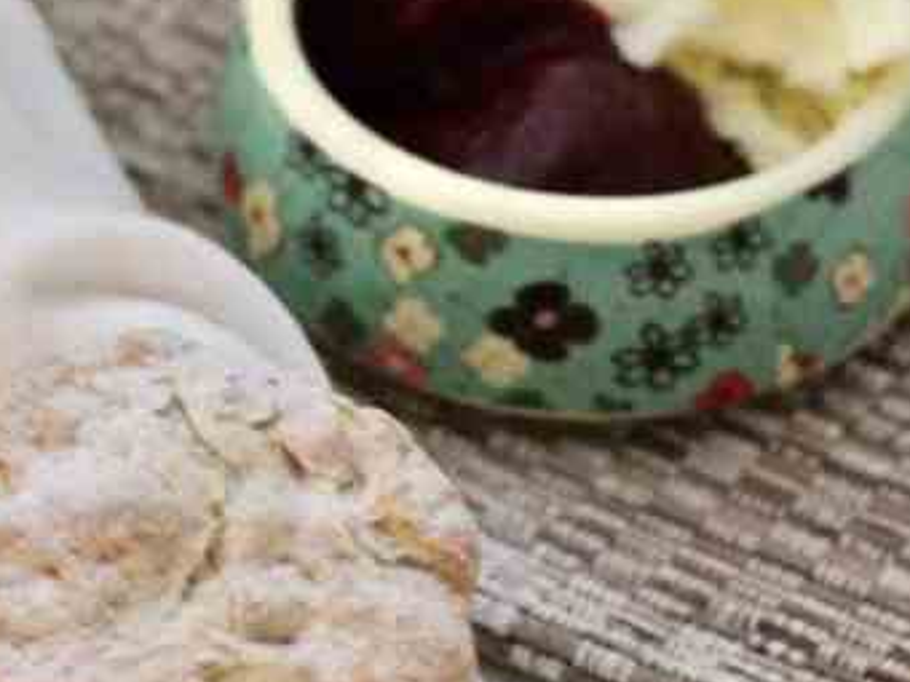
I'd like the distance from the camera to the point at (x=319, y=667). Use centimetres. Around 47.6 centimetres
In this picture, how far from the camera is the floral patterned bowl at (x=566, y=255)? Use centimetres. Around 52.9 centimetres
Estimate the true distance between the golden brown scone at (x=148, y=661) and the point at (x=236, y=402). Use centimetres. Around 3.7 centimetres
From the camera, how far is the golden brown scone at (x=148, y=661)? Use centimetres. Around 47.5 centimetres
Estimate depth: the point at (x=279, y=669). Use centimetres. Around 47.6 centimetres
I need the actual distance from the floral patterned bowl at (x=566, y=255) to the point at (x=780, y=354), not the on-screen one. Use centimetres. Around 3.0 centimetres
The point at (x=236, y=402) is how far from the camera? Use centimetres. Around 50.1 centimetres
